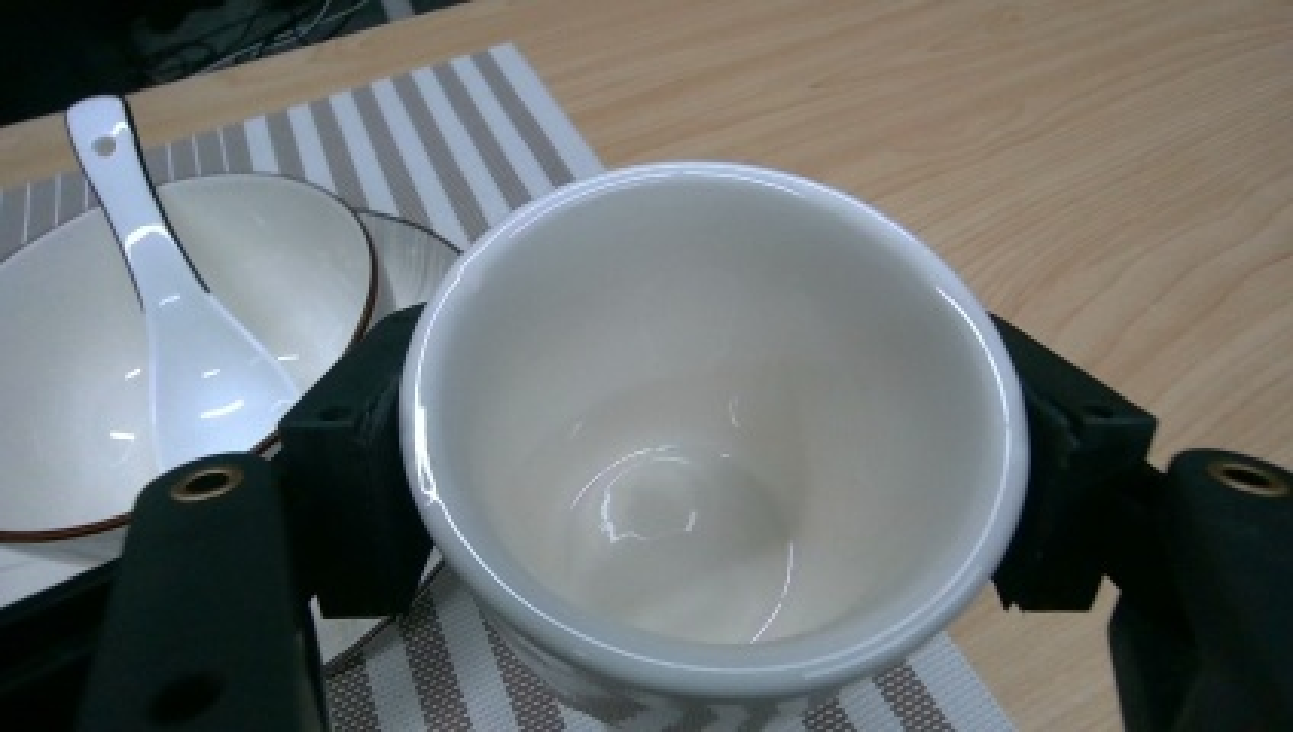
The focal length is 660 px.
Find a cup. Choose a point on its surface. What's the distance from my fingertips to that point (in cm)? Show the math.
Where the fingertips would meet: pixel (676, 337), depth ≈ 10.8 cm
Cup: pixel (712, 443), depth ≈ 12.2 cm
Forward = object depth − fingertip depth = 12.2 − 10.8 = 1.4 cm
Right of the fingertips ≈ 0.7 cm
Down from the fingertips ≈ 1.9 cm
Distance = √(forward² + right² + down²) = √(1.4² + 0.7² + 1.9²) = 2.5 cm
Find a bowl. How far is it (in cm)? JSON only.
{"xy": [62, 352], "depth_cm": 18.5}
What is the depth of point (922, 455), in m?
0.088
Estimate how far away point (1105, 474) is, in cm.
7.5
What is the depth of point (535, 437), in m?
0.105
